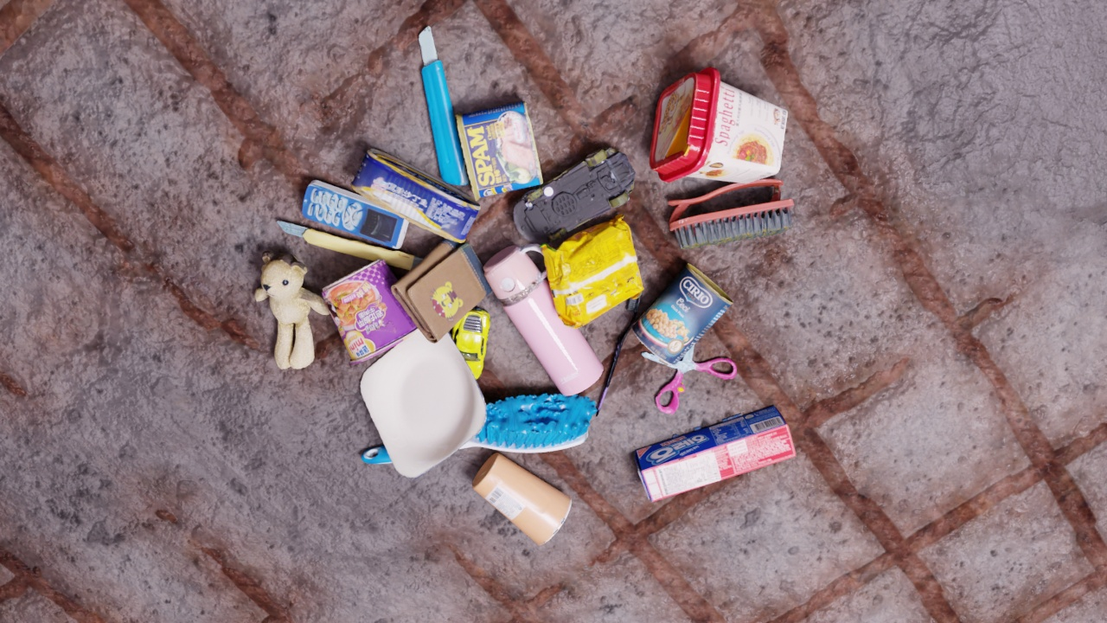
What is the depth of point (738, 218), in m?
0.93
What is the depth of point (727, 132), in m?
0.84
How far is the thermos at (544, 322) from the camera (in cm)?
99.4
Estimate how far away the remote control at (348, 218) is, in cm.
95.9
